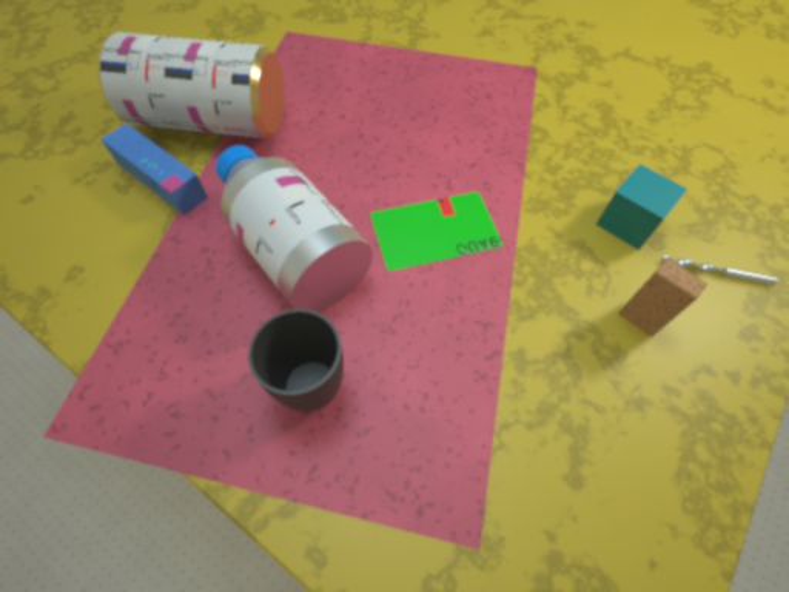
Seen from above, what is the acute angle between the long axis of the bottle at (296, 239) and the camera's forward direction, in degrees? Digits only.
39
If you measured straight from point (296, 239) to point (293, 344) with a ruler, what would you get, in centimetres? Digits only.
6.0
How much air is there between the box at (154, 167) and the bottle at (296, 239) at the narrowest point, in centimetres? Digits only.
1.7
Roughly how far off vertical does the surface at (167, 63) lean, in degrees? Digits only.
62
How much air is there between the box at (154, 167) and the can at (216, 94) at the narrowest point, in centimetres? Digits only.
0.8
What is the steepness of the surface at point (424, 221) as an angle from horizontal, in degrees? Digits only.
0
